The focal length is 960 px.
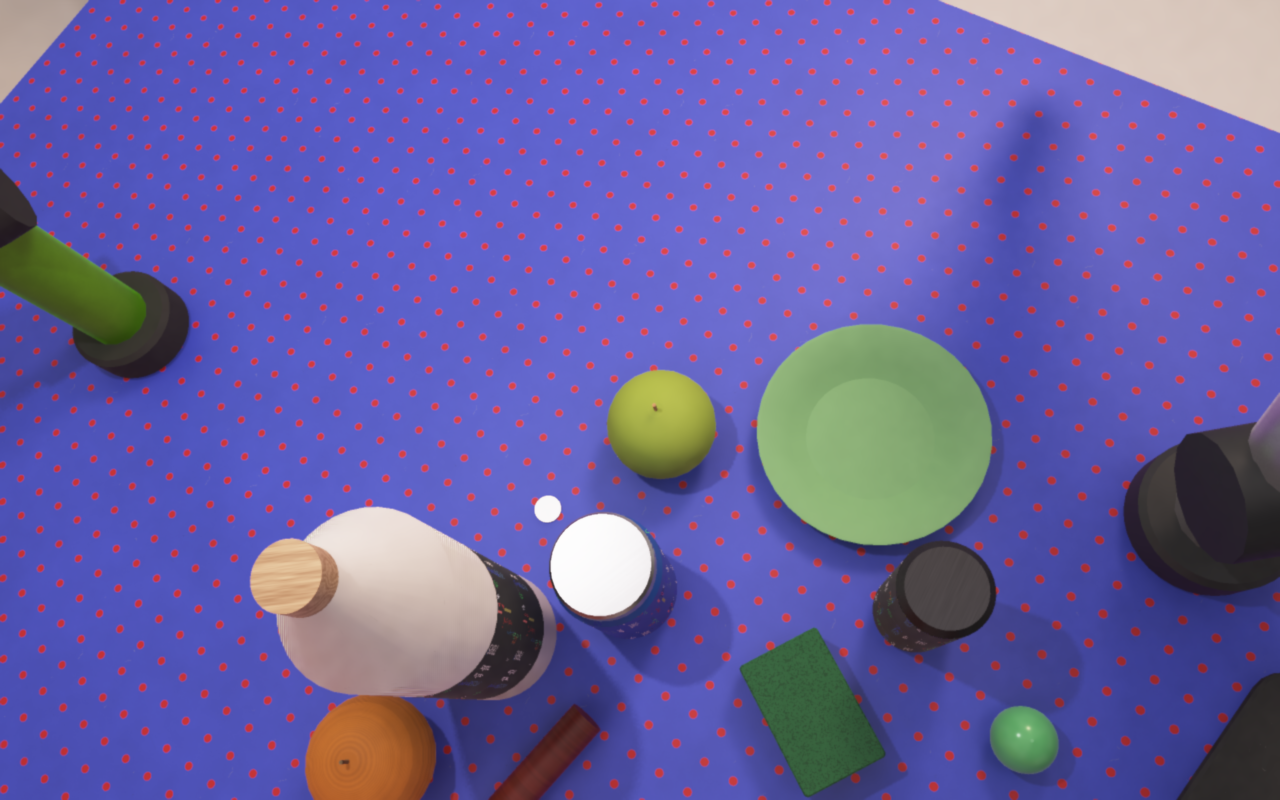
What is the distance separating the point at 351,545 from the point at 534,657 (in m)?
0.23

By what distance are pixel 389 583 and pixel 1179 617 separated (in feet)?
1.66

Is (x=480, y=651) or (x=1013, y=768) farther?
(x=1013, y=768)

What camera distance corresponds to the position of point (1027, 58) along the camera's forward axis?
0.76 m

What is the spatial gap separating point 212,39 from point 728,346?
56.3 cm

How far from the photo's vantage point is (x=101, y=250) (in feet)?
2.69

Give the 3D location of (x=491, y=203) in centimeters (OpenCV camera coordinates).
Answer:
(-12.2, -16.1, 78.5)

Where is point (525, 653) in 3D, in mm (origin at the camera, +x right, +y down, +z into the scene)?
(-71, 158, 595)

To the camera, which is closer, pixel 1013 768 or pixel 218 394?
pixel 1013 768

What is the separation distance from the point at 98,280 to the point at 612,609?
459 mm

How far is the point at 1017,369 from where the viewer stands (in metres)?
0.69

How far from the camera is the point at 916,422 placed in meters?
0.68

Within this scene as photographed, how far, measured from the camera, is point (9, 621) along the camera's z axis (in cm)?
72.6

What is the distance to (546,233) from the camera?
2.526 feet

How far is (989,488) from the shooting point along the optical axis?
0.66 meters

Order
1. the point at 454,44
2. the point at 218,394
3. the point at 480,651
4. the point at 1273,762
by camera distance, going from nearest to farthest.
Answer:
the point at 480,651 → the point at 1273,762 → the point at 218,394 → the point at 454,44

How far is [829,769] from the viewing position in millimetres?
586
